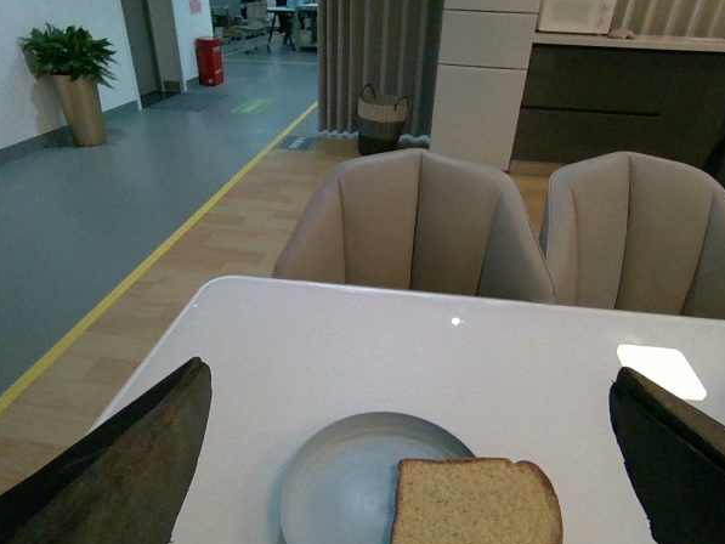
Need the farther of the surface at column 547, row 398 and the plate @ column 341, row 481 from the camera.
surface at column 547, row 398
